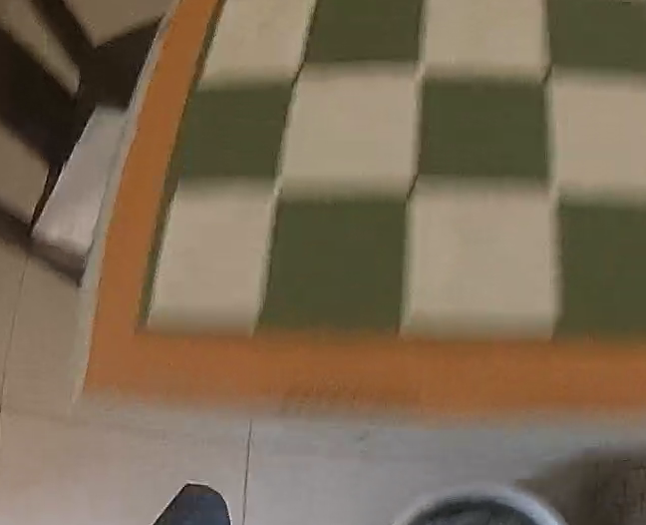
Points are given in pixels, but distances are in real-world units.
The vector from pixel (441, 371) to pixel (87, 428) has a length of 100 centimeters.
In this image, the depth of pixel (87, 428) is roughly 109 centimeters.
Pixel (339, 172) is at a depth of 33 centimeters.
Between pixel (487, 40) and pixel (441, 371), the more distant from the lens is pixel (487, 40).
Of pixel (8, 395) and pixel (250, 135), nearest the camera position is pixel (250, 135).
